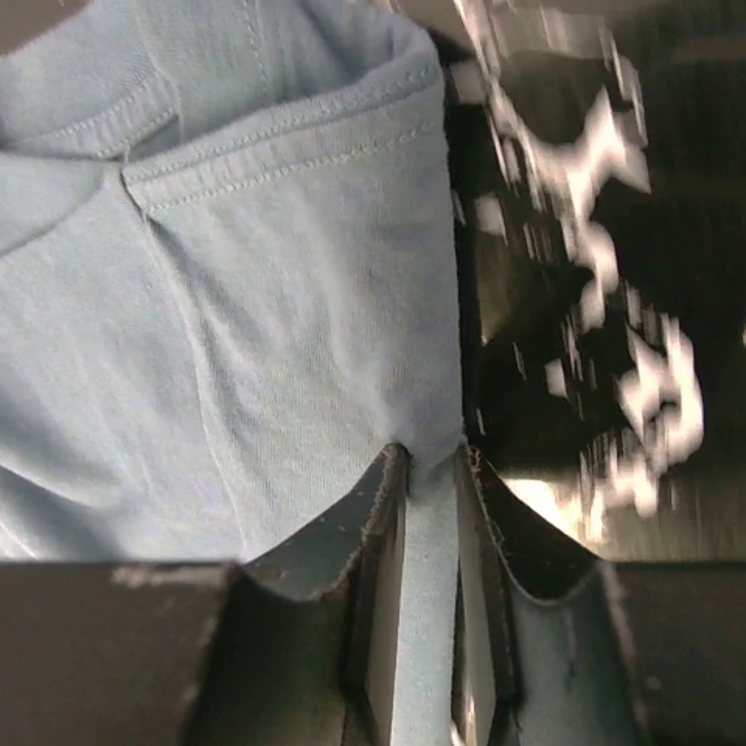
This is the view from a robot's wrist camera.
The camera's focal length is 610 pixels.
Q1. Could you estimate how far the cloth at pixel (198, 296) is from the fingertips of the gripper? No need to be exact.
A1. Approx. 0.07 m

